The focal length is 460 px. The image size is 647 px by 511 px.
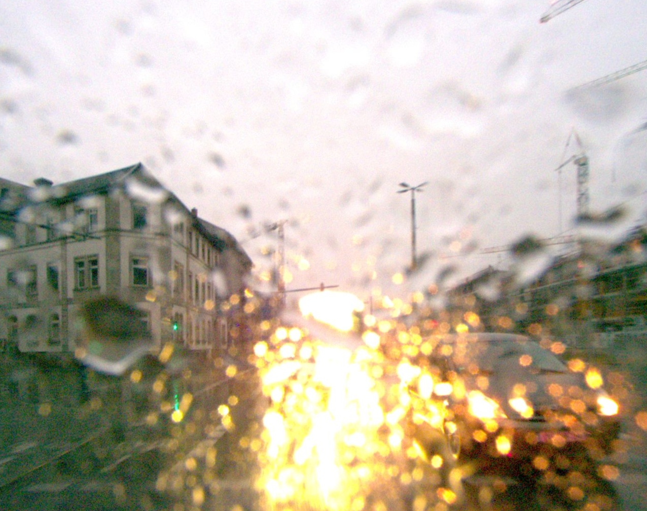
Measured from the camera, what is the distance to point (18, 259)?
35401mm

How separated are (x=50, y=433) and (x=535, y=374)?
872cm

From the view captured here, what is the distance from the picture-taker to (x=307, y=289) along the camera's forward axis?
3363 centimetres

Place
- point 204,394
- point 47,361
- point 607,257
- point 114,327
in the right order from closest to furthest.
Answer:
point 204,394, point 114,327, point 47,361, point 607,257

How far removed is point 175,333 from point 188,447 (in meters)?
23.9

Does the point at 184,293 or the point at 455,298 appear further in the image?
the point at 184,293

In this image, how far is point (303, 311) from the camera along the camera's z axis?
12.2 m

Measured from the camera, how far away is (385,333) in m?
65.1

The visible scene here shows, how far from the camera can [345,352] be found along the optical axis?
27548 mm

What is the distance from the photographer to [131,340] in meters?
30.3

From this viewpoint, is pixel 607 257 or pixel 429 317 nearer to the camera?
pixel 429 317

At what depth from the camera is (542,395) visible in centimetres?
570

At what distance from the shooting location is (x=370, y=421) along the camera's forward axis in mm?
8960

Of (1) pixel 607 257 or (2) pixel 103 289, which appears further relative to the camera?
(1) pixel 607 257

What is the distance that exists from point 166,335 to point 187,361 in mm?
4617

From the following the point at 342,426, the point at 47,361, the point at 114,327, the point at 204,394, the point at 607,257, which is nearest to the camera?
the point at 342,426

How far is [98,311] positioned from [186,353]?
748 centimetres

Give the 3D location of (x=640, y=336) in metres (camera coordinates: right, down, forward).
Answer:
(36.52, 9.80, 55.18)

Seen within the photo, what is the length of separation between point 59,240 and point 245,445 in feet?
106

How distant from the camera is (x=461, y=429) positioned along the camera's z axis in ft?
18.6

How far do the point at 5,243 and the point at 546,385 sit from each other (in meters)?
42.9

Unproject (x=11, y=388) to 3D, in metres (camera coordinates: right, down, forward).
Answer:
(-25.16, 10.53, 34.22)

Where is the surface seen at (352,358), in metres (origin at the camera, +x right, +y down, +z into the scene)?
(1.68, 6.22, 27.33)
